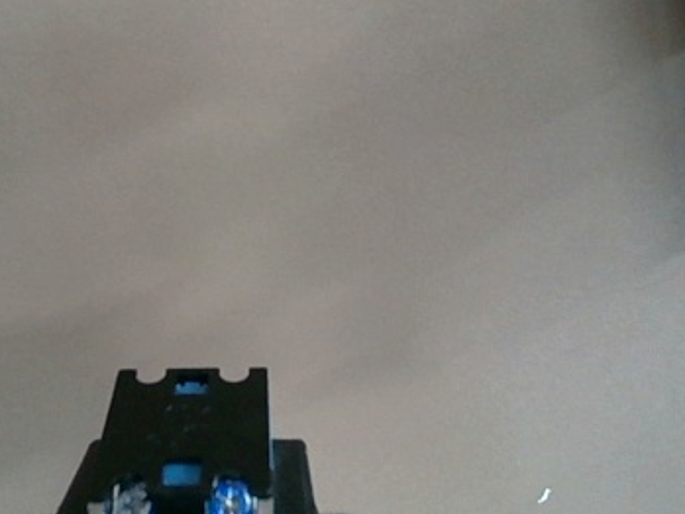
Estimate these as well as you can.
shallower of pixel (63, 138) and pixel (226, 359)	pixel (63, 138)
shallower of pixel (254, 63) and pixel (631, 348)	pixel (254, 63)
shallower of pixel (636, 416) and pixel (207, 144)	pixel (207, 144)
depth of pixel (212, 346) (meters)	0.228
pixel (226, 359)–pixel (254, 63) distance (meters)	0.092
